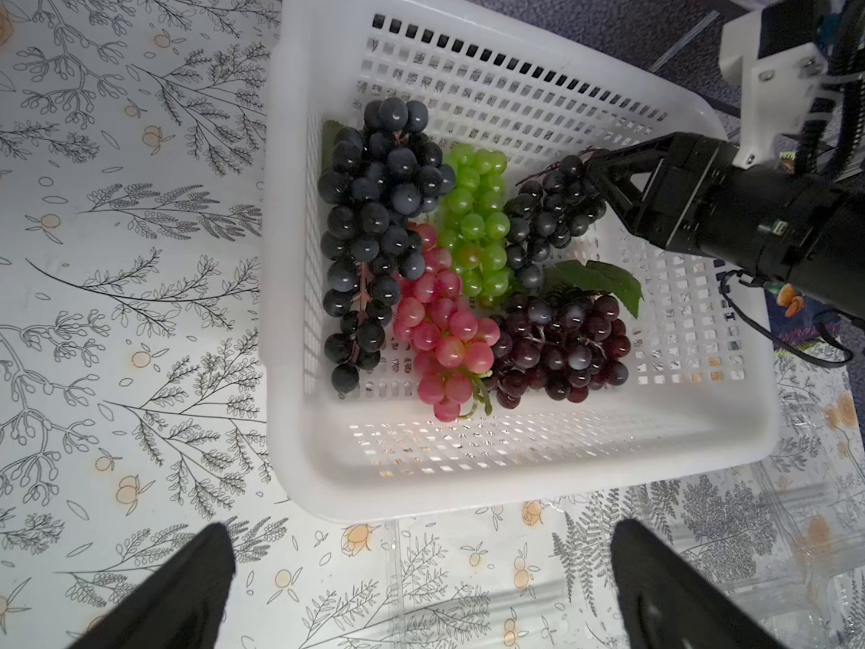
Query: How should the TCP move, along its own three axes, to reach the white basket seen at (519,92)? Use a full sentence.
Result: Seen from the gripper's frame, the fingertips reach the white basket by moving 7cm right, 9cm up and 26cm forward.
